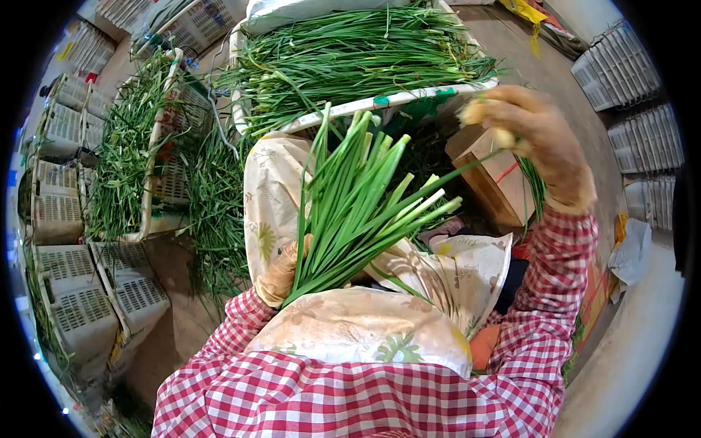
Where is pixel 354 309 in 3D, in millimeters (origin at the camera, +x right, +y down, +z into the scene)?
(7, 103, 245)

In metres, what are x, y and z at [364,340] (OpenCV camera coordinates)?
(0.016, 0.123, 0.207)

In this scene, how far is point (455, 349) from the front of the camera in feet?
0.68

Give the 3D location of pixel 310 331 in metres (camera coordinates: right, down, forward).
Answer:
(-0.039, 0.114, 0.208)

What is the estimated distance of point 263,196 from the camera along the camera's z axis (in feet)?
1.17

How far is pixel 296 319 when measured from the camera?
0.23 m

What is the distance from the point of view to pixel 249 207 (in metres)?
0.36

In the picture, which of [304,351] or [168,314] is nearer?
[304,351]

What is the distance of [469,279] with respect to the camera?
1.328ft

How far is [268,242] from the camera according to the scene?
1.273 ft

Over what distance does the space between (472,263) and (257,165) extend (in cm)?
47.7

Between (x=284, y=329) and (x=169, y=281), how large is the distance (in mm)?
1005

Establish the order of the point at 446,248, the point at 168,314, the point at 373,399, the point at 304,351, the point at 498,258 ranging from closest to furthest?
1. the point at 373,399
2. the point at 304,351
3. the point at 498,258
4. the point at 446,248
5. the point at 168,314

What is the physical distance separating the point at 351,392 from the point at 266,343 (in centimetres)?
12.8

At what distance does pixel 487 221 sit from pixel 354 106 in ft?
2.30

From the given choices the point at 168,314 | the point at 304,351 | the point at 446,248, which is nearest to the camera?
the point at 304,351

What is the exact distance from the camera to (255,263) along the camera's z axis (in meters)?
0.39

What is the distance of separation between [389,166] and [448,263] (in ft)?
1.11

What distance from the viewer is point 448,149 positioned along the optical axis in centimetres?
63.2

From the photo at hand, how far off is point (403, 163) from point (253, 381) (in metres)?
0.73

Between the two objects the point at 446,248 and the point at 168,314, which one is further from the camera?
the point at 168,314

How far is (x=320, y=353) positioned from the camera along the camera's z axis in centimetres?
18.4

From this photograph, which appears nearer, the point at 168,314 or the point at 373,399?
the point at 373,399
